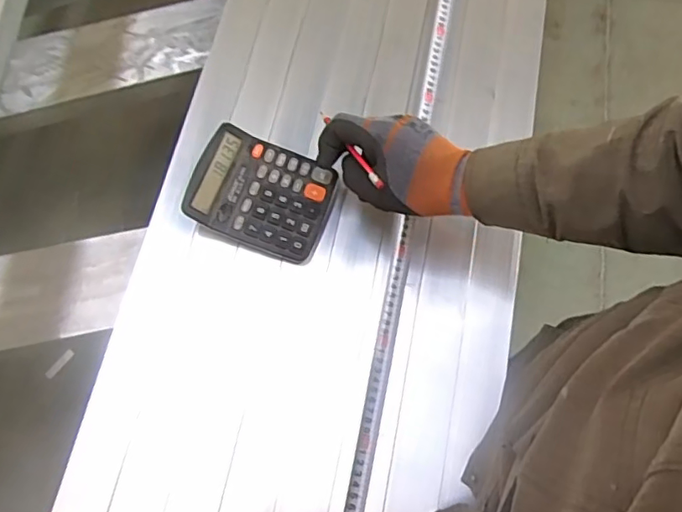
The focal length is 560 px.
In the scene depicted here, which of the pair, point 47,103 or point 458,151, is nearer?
point 458,151

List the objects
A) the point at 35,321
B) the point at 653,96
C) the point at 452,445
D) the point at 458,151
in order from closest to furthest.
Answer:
the point at 458,151, the point at 452,445, the point at 35,321, the point at 653,96

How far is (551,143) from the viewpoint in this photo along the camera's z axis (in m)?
0.465

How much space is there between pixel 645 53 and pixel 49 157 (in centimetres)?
161.3

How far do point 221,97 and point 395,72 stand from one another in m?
0.218

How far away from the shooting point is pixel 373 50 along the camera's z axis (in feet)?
2.305

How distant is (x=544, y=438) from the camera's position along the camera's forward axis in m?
0.311

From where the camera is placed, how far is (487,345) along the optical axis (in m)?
0.626

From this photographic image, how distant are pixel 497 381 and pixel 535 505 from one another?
1.106 ft

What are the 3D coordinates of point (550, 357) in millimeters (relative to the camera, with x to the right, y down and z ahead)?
(167, 80, 446)

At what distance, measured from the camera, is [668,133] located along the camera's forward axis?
394 mm

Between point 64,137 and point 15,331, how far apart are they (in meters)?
0.699

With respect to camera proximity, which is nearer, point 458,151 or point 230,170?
point 458,151

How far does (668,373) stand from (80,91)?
96.0 centimetres

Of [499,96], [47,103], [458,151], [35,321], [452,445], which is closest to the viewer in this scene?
[458,151]

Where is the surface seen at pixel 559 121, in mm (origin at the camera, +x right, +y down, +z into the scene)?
(599, -368, 1536)

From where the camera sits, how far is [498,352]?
2.046 feet

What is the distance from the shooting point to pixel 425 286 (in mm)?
638

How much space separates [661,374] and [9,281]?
0.859m

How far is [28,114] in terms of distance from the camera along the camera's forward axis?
0.939 m

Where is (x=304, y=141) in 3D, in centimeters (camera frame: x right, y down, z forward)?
(-4.2, -13.3, 65.2)

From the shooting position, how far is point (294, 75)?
0.667 m

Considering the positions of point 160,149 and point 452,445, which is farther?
point 160,149
